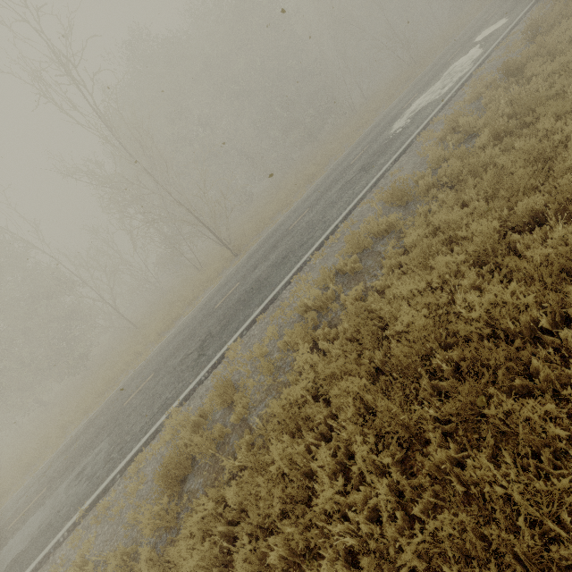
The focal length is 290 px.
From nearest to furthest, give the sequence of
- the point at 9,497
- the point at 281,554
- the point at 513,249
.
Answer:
1. the point at 281,554
2. the point at 513,249
3. the point at 9,497

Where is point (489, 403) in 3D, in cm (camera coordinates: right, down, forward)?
(223, 129, 314)

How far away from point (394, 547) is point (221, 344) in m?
7.09

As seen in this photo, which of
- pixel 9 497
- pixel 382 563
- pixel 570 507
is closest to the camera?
pixel 570 507

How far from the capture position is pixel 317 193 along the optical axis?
14953mm

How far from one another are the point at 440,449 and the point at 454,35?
34.9m

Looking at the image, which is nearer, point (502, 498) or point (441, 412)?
point (502, 498)

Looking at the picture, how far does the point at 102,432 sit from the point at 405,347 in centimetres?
1141

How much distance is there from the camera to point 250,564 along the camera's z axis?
363 centimetres

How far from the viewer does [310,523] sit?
3.47 metres

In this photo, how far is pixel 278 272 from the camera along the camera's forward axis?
1039cm

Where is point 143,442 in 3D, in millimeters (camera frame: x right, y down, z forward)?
(-3933, 4328, 7891)

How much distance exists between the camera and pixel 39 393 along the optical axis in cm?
2183

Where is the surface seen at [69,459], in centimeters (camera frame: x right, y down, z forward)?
(-804, 645, 1061)

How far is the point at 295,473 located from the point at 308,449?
457mm

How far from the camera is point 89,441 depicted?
1050cm

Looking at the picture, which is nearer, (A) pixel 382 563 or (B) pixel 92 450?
(A) pixel 382 563

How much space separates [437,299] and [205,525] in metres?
5.05

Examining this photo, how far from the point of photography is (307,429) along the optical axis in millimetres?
4637

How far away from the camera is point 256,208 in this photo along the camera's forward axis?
28250 millimetres

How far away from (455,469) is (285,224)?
13022 mm

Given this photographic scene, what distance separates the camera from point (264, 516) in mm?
3975

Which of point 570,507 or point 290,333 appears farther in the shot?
point 290,333
